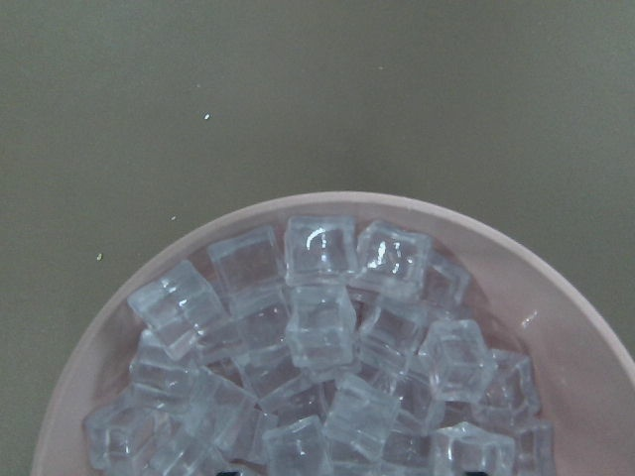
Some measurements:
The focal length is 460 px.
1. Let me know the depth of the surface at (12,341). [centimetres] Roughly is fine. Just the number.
26
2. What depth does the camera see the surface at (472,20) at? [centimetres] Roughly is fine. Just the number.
26
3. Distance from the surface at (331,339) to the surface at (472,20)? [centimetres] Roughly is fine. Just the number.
20
